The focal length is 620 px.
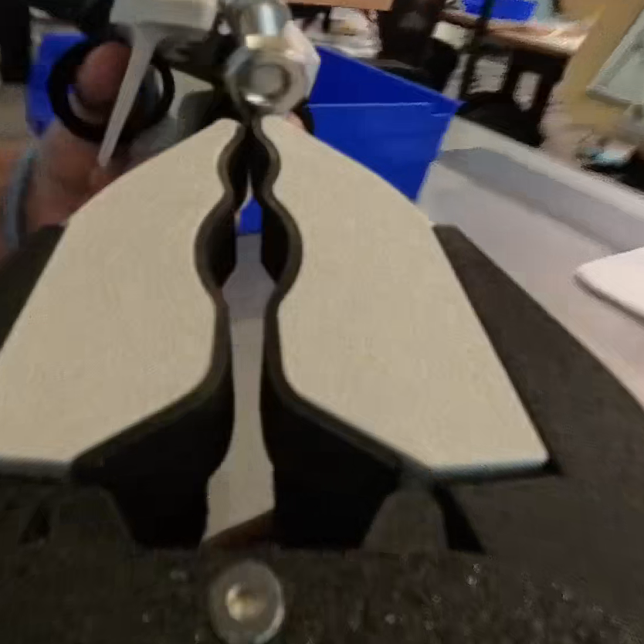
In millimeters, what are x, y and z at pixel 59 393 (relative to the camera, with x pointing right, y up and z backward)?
(-30, -8, -71)

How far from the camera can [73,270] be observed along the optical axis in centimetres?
8.4

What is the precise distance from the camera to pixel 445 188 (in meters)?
0.607

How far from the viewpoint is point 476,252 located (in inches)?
3.71

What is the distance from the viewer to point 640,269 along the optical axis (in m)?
0.523

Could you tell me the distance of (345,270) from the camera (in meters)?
0.089

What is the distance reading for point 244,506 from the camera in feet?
0.860

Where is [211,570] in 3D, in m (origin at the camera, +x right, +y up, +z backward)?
(-0.010, -0.019, -0.057)

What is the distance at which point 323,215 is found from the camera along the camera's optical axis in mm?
97

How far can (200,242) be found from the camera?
9.1cm

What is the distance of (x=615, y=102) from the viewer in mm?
425
